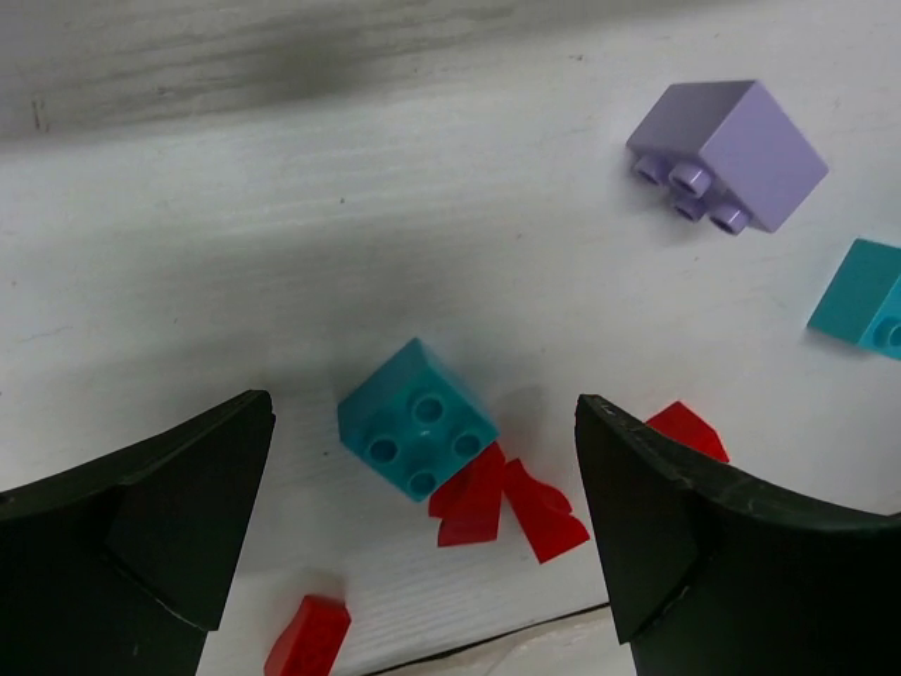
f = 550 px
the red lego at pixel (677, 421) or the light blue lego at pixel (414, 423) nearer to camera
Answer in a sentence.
It's the light blue lego.
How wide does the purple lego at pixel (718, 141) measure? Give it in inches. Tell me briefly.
Around 1.7 inches across.
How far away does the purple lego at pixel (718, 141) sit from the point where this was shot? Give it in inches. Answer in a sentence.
I'd say 4.8 inches.
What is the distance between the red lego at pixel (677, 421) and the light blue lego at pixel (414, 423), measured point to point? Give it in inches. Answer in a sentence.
My estimate is 3.7 inches.
